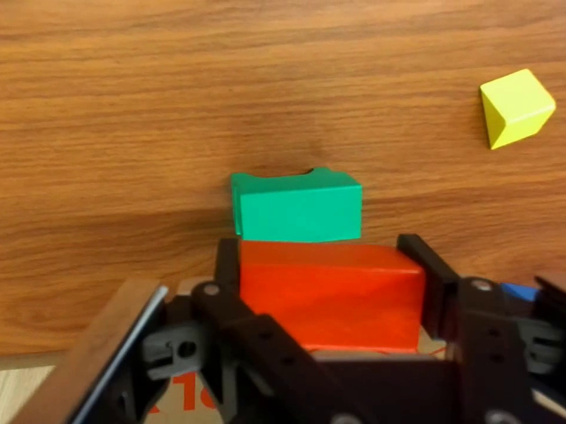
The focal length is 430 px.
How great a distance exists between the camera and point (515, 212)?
0.956 feet

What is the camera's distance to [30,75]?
0.226 metres

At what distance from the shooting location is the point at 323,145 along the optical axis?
26.2 centimetres

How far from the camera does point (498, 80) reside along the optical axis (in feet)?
0.850

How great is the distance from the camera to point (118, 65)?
0.758 ft

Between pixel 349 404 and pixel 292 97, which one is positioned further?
pixel 292 97

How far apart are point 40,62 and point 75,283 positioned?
0.440 ft

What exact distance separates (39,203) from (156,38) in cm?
11.9

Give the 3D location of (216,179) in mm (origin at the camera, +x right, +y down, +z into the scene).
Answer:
(-40, -19, 259)

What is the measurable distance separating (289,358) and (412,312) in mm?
72

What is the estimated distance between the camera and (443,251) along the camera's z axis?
29.4 centimetres

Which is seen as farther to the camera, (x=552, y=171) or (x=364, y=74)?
(x=552, y=171)

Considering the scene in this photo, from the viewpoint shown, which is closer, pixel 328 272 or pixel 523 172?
pixel 328 272

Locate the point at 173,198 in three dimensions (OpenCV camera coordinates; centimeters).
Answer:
(-6.7, -0.8, 25.9)

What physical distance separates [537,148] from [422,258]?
18.0 cm

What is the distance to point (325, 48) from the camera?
0.244 meters

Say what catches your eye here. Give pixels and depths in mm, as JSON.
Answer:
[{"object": "orange block", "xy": [336, 294], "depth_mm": 144}]

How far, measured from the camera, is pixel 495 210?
28.9cm
